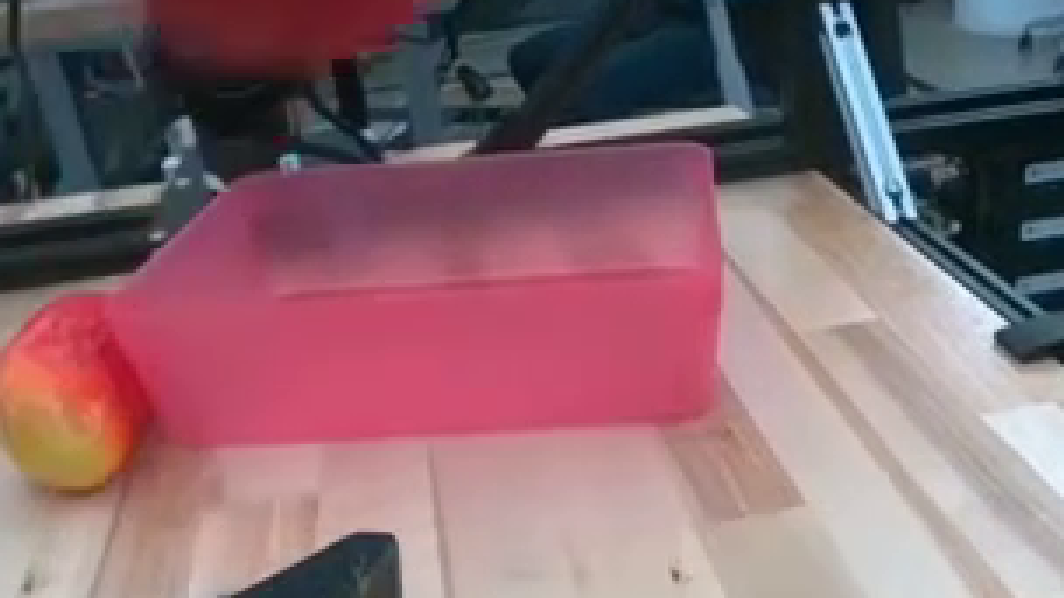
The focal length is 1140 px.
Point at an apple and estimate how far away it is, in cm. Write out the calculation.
Pixel: (61, 400)
Opposite edges: (28, 321), (102, 487)
Size in the image = sqrt((102 - 28)^2 + (487 - 321)^2) = 182 px
Physical size: about 7.3 cm
Depth = focal length * physical size / size in the image = 1140 * 7.3 / 182 = 45.7 cm
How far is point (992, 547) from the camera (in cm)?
38.6
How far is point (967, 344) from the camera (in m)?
0.518
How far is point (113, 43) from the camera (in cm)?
180.5
